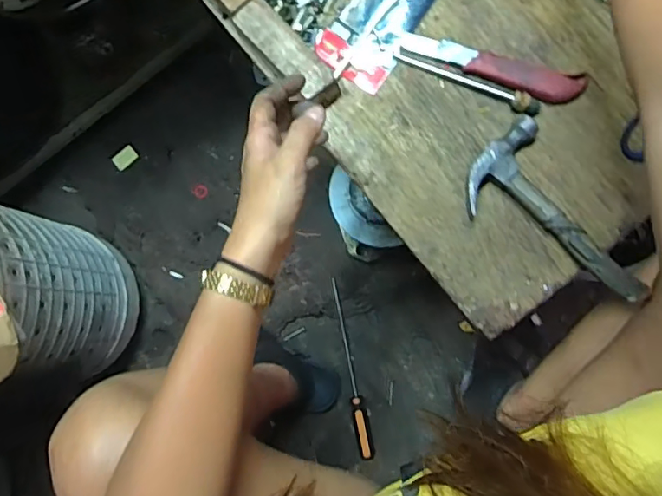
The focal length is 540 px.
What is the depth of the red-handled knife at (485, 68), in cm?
55.7
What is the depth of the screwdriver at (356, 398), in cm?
85.3
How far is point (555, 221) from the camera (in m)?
0.518
